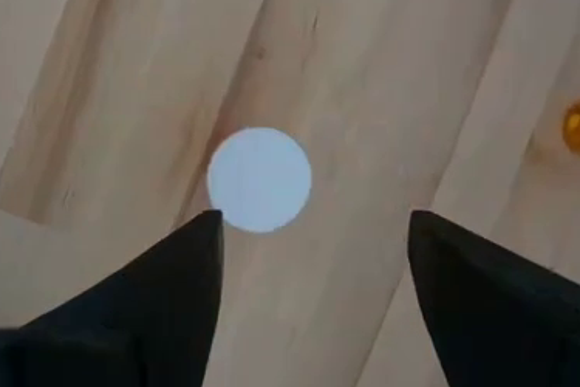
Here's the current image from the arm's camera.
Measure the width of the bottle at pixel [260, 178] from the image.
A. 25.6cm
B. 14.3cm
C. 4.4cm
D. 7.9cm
C
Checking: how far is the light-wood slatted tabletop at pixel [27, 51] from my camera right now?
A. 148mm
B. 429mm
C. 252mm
C
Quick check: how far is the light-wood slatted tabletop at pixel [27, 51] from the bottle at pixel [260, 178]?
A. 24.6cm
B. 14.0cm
B
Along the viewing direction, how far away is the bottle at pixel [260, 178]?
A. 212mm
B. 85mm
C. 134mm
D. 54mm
A
